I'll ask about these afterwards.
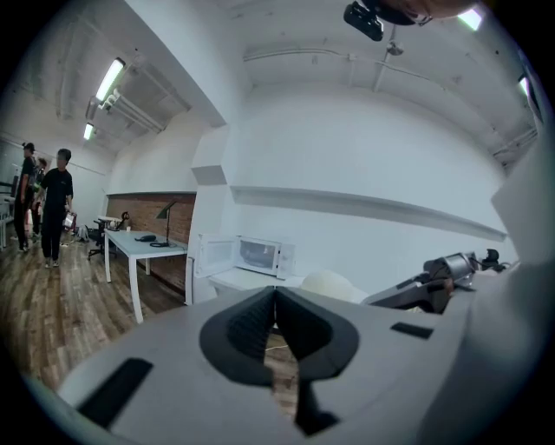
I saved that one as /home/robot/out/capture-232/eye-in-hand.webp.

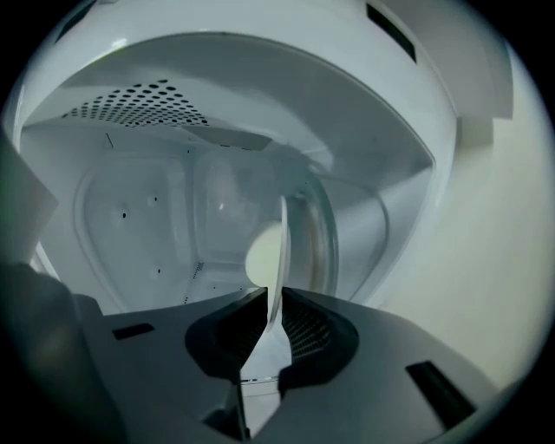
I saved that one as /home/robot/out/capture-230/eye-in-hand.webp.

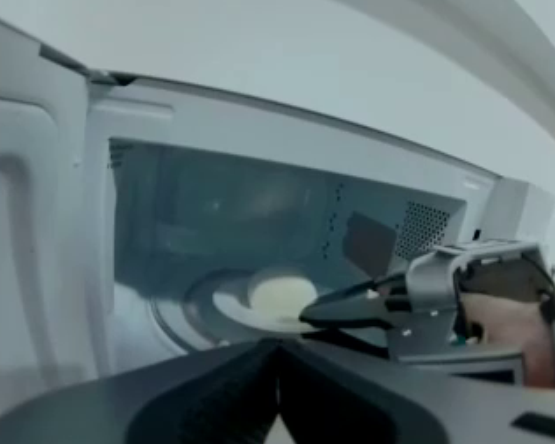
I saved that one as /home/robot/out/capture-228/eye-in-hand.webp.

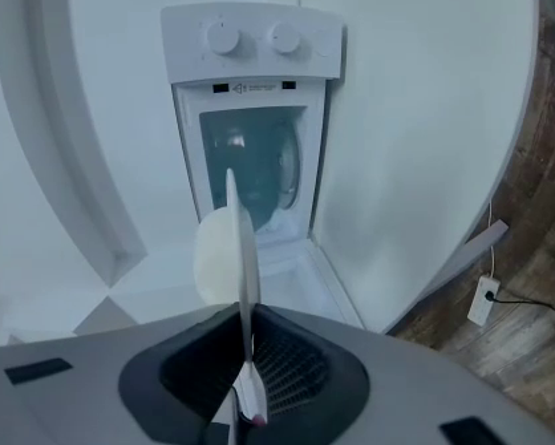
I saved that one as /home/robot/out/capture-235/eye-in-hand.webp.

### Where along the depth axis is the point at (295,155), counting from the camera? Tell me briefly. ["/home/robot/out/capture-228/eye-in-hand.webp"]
Roughly 0.15 m.

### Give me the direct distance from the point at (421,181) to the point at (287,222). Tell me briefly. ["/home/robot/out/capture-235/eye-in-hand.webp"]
0.31 m

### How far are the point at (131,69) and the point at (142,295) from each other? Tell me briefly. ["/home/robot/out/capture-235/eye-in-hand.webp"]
0.77 m

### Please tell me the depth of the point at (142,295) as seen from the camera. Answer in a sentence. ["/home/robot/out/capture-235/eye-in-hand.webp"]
It's 0.66 m away.

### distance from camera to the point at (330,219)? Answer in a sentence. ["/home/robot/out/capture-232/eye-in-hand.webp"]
I'd estimate 1.17 m.

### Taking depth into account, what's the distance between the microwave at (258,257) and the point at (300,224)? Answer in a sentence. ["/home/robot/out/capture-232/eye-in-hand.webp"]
That's roughly 0.52 m.

